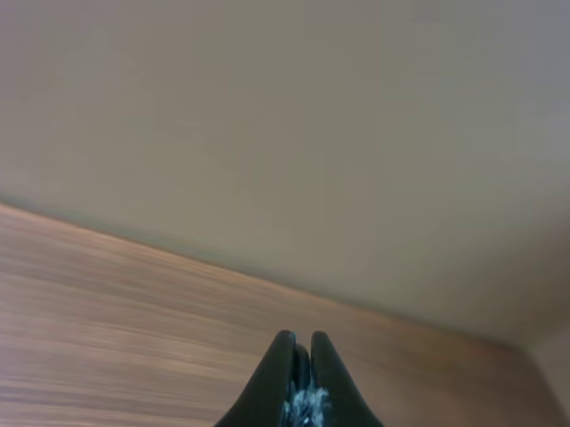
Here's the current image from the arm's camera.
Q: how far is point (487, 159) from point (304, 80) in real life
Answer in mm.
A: 285
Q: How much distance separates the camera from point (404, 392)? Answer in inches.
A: 23.9
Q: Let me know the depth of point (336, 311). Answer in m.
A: 0.670
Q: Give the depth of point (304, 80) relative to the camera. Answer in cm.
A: 44.4
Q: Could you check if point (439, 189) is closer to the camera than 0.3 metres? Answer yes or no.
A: No.
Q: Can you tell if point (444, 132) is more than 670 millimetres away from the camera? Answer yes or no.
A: No.
